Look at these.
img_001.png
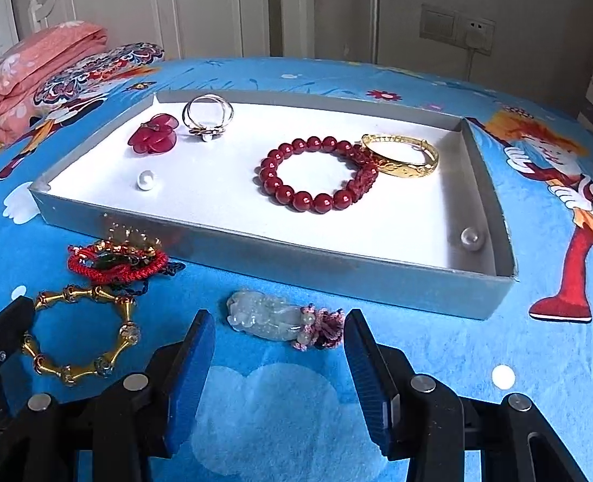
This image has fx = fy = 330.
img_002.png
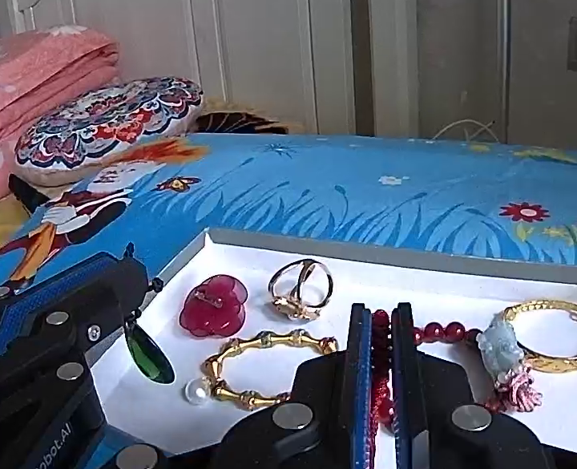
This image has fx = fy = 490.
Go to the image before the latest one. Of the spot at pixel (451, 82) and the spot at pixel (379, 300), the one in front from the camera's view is the spot at pixel (379, 300).
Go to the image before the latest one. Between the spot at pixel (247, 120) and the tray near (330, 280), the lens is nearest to the tray near (330, 280).
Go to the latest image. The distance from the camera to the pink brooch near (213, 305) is 29.7 centimeters.
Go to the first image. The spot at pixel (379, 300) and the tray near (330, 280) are 2.6 centimeters apart.
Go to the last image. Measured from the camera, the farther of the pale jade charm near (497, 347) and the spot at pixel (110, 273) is the pale jade charm near (497, 347).
